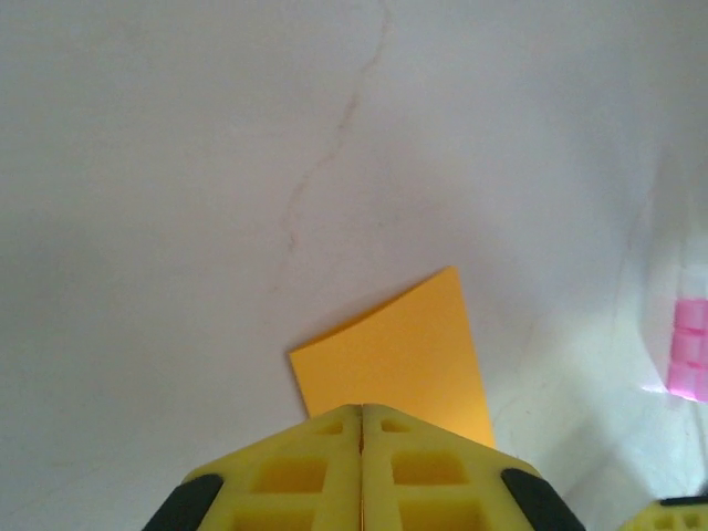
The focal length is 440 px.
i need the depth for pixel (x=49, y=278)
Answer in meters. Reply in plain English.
0.121 metres, roughly.
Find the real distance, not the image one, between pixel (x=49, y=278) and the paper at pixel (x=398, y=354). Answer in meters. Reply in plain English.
Somewhere around 0.135 metres.
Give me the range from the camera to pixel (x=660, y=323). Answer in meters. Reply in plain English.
Approximately 0.371 metres.
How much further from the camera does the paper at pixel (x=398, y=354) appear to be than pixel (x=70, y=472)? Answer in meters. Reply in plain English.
0.072 metres behind.
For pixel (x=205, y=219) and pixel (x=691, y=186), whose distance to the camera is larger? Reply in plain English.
Farther: pixel (x=691, y=186)
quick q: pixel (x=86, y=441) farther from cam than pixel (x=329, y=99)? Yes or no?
No.
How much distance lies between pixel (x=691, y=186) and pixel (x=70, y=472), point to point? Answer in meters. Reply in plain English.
roughly 0.508 metres
